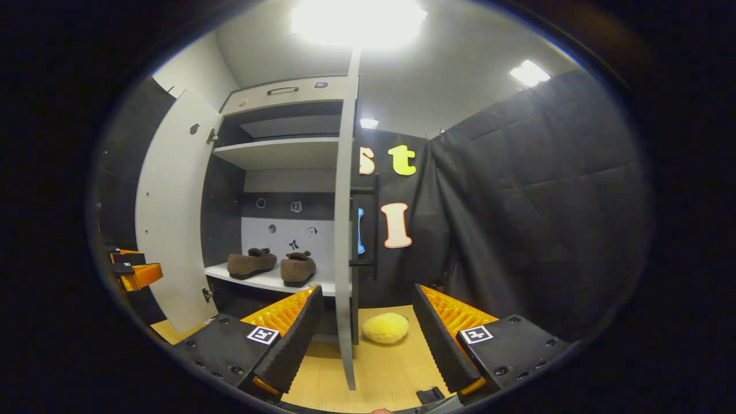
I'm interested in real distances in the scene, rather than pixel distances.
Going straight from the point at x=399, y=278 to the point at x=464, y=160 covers 92.3 centimetres.
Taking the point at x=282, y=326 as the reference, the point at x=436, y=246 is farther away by 102.6 centimetres.
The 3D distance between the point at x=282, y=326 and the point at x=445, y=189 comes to 118.5 centimetres.
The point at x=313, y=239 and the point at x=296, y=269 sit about 29.0 centimetres from each other.
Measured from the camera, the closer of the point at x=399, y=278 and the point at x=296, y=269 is the point at x=296, y=269.
